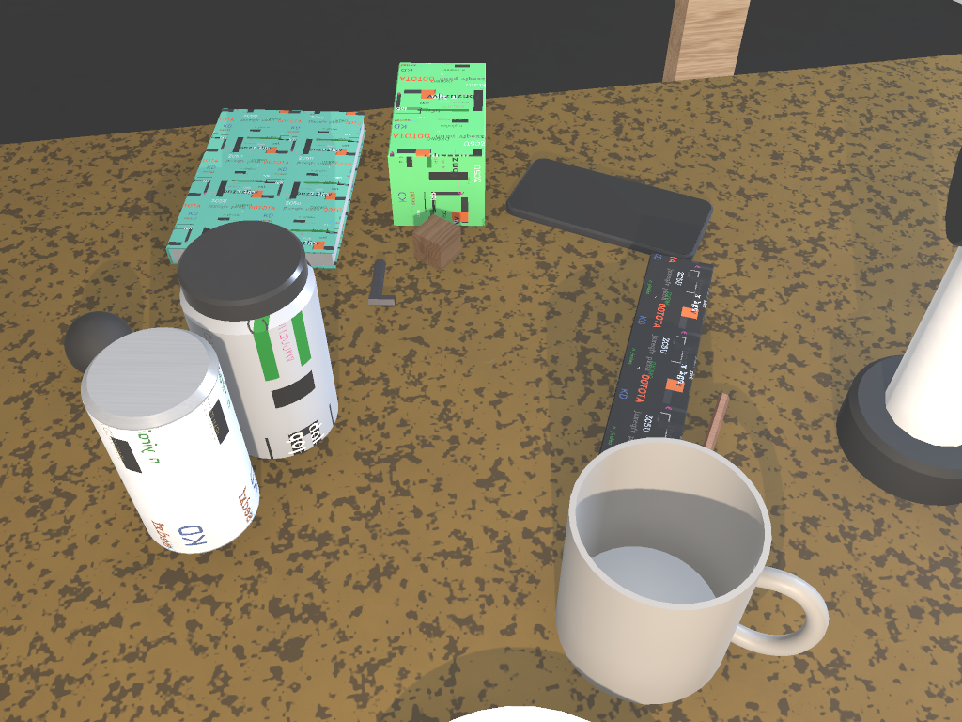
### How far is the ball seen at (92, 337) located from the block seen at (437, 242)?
23.7cm

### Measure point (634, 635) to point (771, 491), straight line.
17.7cm

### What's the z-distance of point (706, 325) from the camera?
64.4cm

